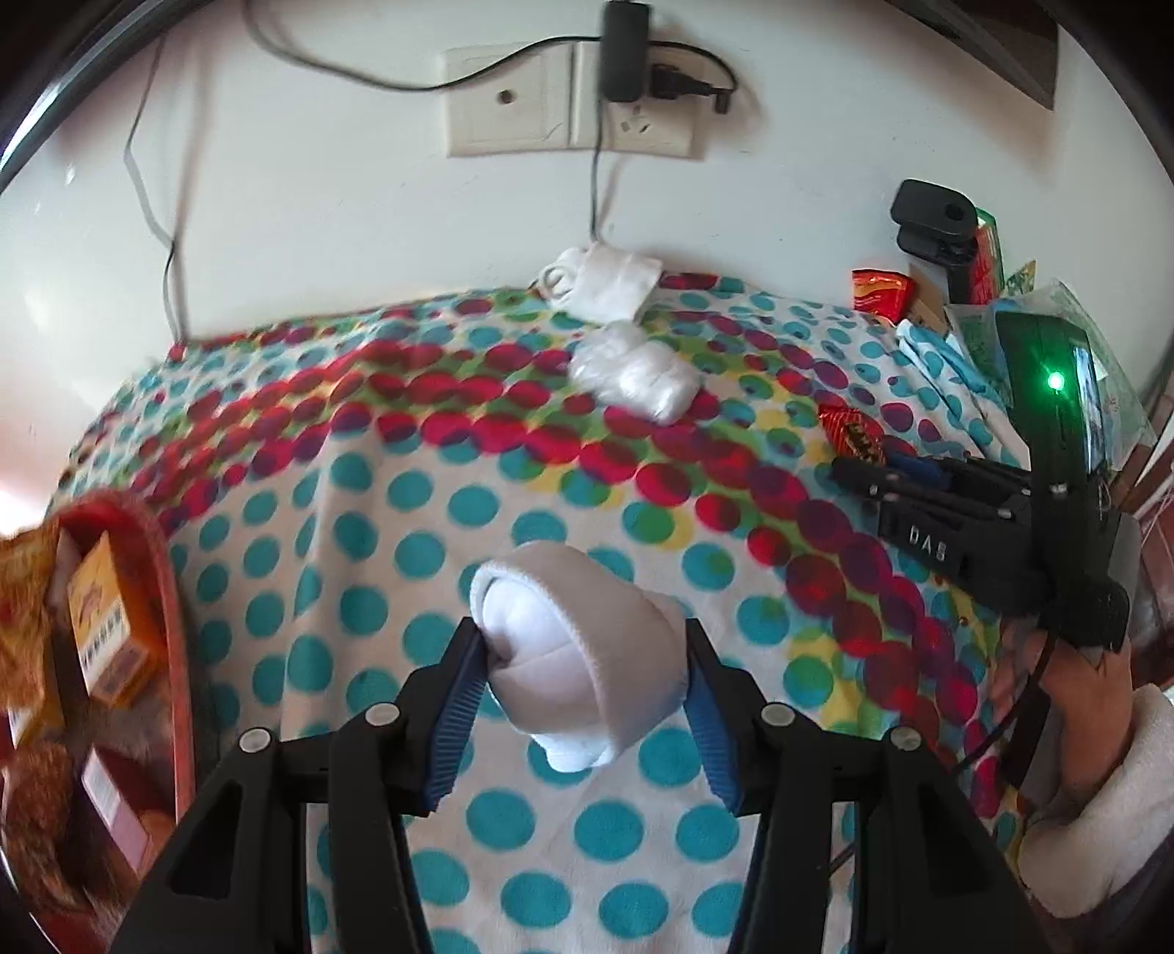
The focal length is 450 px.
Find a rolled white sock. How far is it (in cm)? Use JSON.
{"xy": [579, 660], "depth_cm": 8.3}
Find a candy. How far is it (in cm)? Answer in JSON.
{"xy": [851, 434], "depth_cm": 22.3}
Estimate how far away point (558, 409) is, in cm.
24.8
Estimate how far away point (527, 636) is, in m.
0.090
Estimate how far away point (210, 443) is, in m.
0.229
